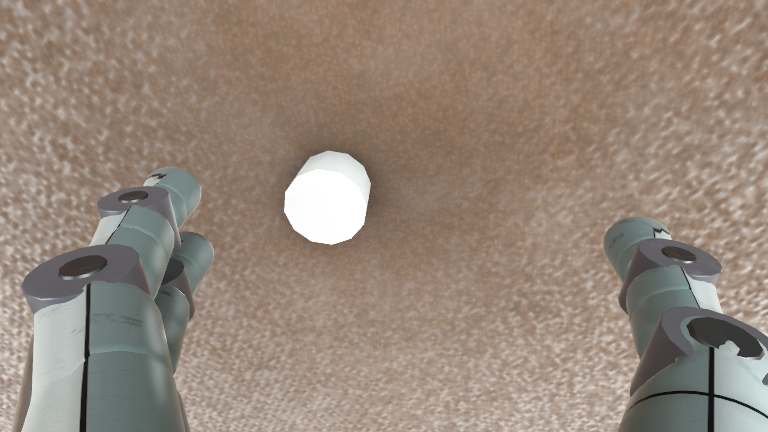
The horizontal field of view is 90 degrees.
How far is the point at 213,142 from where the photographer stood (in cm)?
18.1

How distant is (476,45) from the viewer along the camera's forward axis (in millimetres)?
158

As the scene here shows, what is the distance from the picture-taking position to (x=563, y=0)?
0.15 m

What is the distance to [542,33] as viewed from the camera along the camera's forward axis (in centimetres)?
15.5

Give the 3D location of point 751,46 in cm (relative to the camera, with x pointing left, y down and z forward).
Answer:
(-14.6, -6.7, 15.4)

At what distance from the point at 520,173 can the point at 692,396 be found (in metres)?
0.13

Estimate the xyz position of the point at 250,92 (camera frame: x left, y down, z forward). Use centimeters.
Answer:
(5.9, -5.4, 17.0)

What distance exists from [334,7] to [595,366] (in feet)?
0.80

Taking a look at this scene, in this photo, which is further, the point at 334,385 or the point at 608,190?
the point at 334,385

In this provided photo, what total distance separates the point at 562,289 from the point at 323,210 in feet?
0.45

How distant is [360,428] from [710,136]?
0.26m

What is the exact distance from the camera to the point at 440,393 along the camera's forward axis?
251 millimetres

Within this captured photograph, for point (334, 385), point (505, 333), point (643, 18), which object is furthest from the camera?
point (334, 385)

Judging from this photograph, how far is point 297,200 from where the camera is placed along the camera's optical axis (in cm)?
16.1

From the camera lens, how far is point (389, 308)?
221 millimetres

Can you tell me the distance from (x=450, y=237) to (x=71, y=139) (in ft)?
0.62

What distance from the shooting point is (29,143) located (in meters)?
0.18

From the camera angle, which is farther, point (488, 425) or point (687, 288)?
point (488, 425)

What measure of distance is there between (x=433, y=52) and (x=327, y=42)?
0.04 metres

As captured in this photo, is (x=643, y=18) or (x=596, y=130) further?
(x=596, y=130)

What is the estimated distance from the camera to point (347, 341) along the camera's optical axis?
9.22 inches

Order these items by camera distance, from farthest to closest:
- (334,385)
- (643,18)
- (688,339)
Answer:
1. (334,385)
2. (643,18)
3. (688,339)

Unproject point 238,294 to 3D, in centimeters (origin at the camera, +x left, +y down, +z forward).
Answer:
(8.3, 4.5, 22.1)
